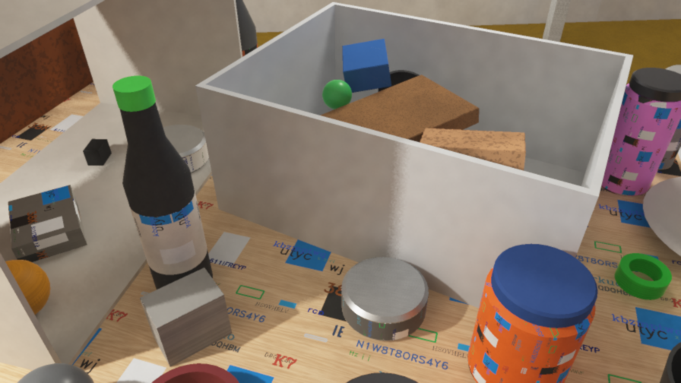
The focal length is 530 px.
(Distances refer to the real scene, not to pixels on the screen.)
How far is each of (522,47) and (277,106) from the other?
338 millimetres

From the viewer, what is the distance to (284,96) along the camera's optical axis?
709 mm

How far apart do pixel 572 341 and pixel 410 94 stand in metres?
0.337

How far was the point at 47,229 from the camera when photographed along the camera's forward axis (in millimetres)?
585

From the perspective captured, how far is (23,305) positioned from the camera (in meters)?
0.417

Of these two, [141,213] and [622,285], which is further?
[622,285]

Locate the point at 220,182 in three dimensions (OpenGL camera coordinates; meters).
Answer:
(-0.142, 0.011, -0.629)

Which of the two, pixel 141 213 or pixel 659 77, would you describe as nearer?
pixel 141 213

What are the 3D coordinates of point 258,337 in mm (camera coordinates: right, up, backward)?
(-79, -141, -511)

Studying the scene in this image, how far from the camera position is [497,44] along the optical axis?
67.8cm

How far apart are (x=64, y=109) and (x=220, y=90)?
0.456 meters

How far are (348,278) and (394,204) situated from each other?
0.087 metres

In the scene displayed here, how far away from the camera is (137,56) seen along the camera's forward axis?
0.800 m

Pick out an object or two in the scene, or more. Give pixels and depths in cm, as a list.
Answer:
- ball (337, 94): 61.6 cm
- jar (532, 316): 38.3 cm
- block (187, 315): 46.4 cm

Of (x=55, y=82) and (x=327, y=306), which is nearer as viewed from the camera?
(x=327, y=306)

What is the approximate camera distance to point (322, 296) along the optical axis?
550 millimetres

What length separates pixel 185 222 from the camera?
493 mm

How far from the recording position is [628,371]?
0.479m
